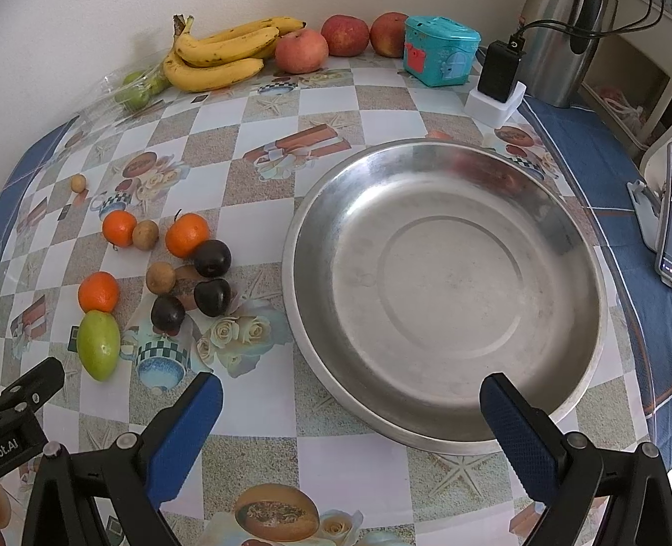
Operator: What is the depth value of the spot at pixel [590, 378]?
[A] 13 cm
[B] 7 cm
[C] 9 cm
[D] 5 cm
Robot: A
Operator: The spot at pixel [551, 394] — depth?
[A] 7 cm
[B] 3 cm
[C] 15 cm
[D] 2 cm
Robot: C
Operator: How far away does the spot at pixel [345, 214] sit from the point where this was shot?
[A] 8 cm
[B] 16 cm
[C] 11 cm
[D] 23 cm
Robot: D
Operator: How much more distant than the spot at pixel [566, 420] is the spot at pixel [156, 196]?
[A] 11 cm
[B] 7 cm
Robot: A
